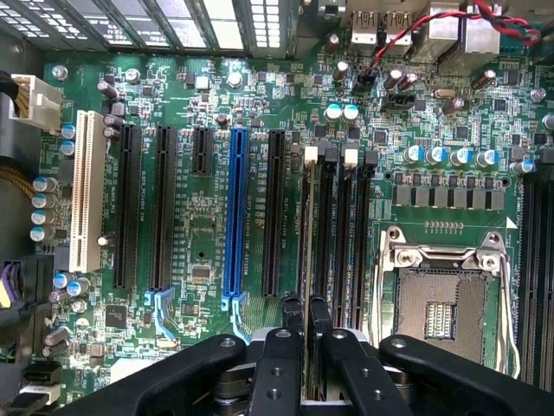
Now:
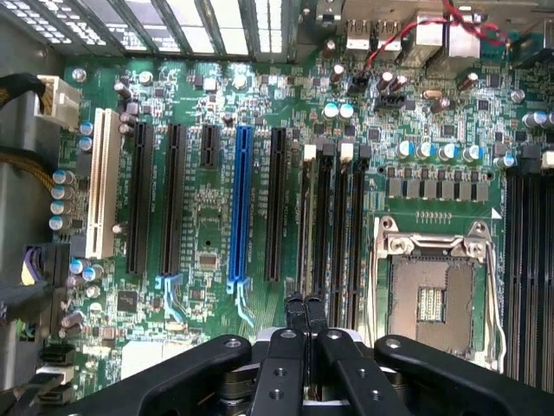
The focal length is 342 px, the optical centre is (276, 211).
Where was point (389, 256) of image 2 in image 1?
[395, 268]
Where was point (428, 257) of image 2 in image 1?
[438, 270]
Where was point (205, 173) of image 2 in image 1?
[197, 180]
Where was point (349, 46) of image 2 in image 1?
[354, 40]
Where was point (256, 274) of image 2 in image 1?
[253, 287]
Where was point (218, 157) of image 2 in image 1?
[211, 162]
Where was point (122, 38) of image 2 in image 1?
[106, 31]
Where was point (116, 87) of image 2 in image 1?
[99, 86]
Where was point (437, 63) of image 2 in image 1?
[451, 59]
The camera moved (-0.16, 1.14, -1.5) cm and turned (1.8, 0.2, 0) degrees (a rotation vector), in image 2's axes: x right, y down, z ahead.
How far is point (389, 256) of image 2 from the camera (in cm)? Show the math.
Same point in image 1: (395, 268)
Lens distortion: small
With the camera's turn undone = (395, 268) rotated by (-1.8, -0.2, 0) degrees = (394, 279)
Disparity in y = 279 - 256 = 23 px
Pixels from centre = 279 - 211 = 68 px
Depth = (focal length * move down - pixels from centre * move ahead) / disparity = (342 * 1.14 - 68 * (-1.5)) / 23 = (389.88 - (-102)) / 23 = 491.88 / 23 = 21.4 cm
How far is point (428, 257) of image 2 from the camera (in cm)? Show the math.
Same point in image 1: (438, 270)
Lens distortion: small
With the camera's turn undone = (438, 270) rotated by (-1.8, -0.2, 0) degrees = (437, 281)
Disparity in y = 281 - 257 = 24 px
Pixels from centre = 281 - 211 = 70 px
Depth = (focal length * move down - pixels from centre * move ahead) / disparity = (342 * 1.14 - 70 * (-1.5)) / 24 = (389.88 - (-105)) / 24 = 494.88 / 24 = 20.6 cm
